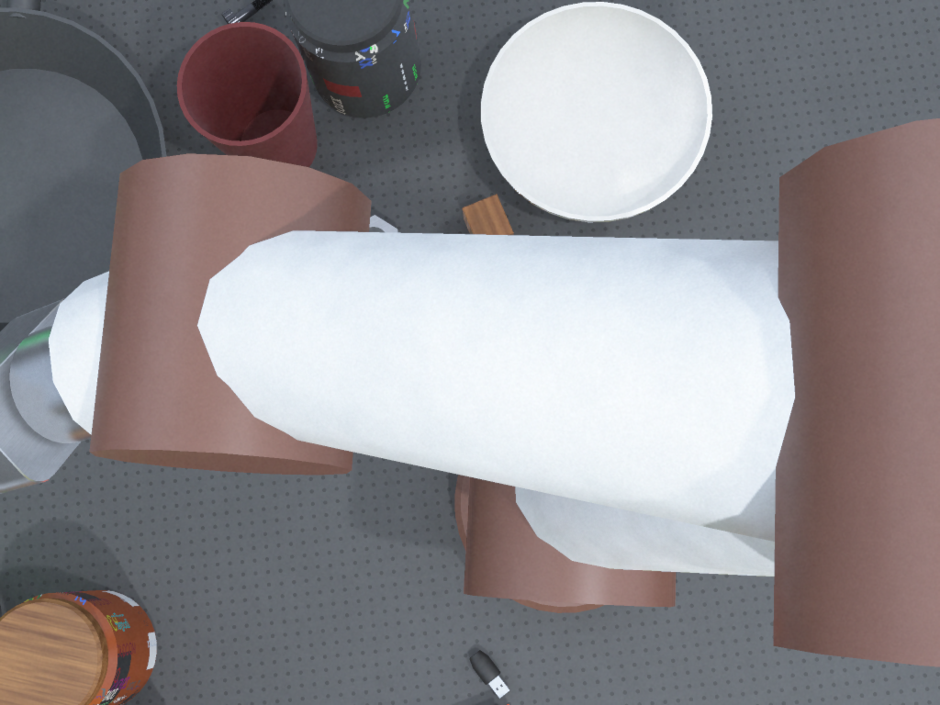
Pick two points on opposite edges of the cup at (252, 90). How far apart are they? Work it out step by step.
True size ≈ 8.4 cm
Edges: (177, 79), (310, 99)
Size in pixels = √((310 - 177)² + (99 - 79)²) = 134 px
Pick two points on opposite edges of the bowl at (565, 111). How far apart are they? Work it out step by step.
True size ≈ 15.2 cm
Edges: (481, 111), (711, 111)
Size in pixels = 711 - 481 = 230 px
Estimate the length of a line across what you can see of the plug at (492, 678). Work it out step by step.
True size ≈ 3.1 cm
Edges: (474, 654), (504, 693)
Size in pixels = √((504 - 474)² + (693 - 654)²) = 49 px
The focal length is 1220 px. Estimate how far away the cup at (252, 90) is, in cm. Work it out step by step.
Depth = focal length · true size / size in pixels = 1220 · 8.4 / 134 = 76.5 cm
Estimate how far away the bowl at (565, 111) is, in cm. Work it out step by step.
Depth = focal length · true size / size in pixels = 1220 · 15.2 / 230 = 80.6 cm
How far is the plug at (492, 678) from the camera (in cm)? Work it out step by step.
Depth = focal length · true size / size in pixels = 1220 · 3.1 / 49 = 77.2 cm
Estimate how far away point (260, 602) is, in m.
0.802
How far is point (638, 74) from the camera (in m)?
0.845
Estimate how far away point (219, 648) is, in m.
0.798
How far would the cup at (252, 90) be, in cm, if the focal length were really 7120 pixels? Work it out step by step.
Depth = focal length · true size / size in pixels = 7120 · 8.4 / 134 = 446.3 cm
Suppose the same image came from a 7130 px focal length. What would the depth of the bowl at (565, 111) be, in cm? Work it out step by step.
Depth = focal length · true size / size in pixels = 7130 · 15.2 / 230 = 471.2 cm
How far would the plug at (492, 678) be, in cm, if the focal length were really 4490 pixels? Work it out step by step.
Depth = focal length · true size / size in pixels = 4490 · 3.1 / 49 = 284.1 cm
